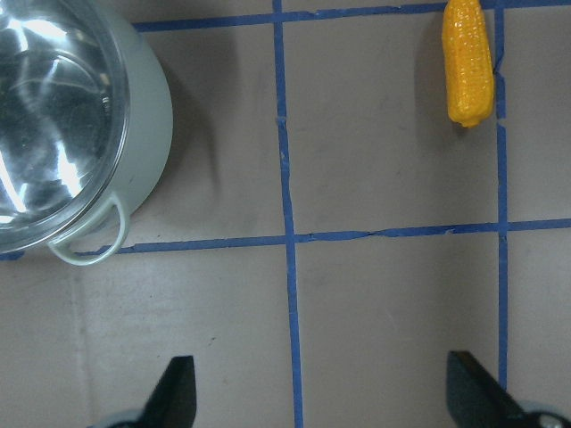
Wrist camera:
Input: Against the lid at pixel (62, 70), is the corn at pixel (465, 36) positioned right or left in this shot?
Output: Right.
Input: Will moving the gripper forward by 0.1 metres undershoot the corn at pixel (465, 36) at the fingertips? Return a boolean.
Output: True
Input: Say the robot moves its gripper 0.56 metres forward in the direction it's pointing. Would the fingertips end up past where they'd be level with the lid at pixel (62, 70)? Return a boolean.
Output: True
